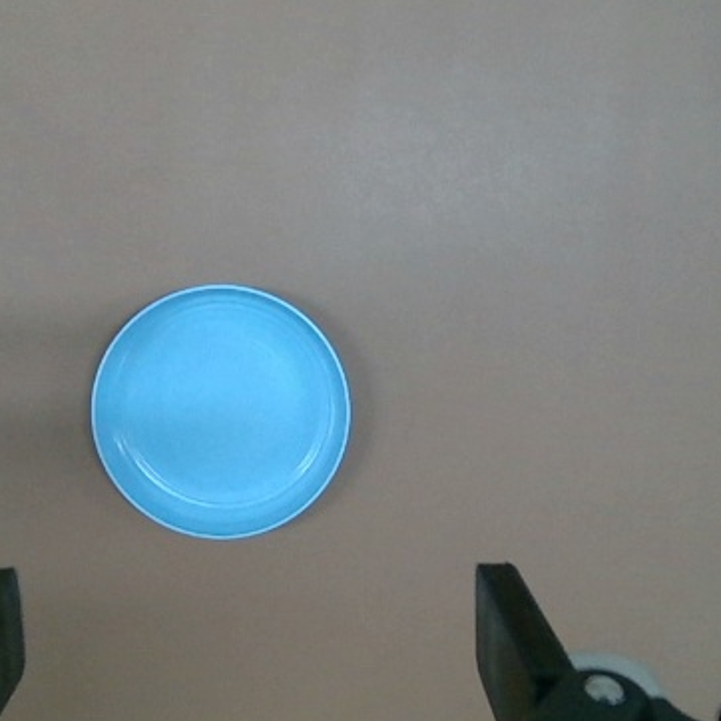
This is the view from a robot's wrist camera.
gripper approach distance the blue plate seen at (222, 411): 44 centimetres.
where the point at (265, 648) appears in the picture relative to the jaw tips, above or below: Below.
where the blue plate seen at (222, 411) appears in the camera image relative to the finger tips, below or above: Above.
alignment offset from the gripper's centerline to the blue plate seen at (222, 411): Left 5 centimetres / down 8 centimetres.
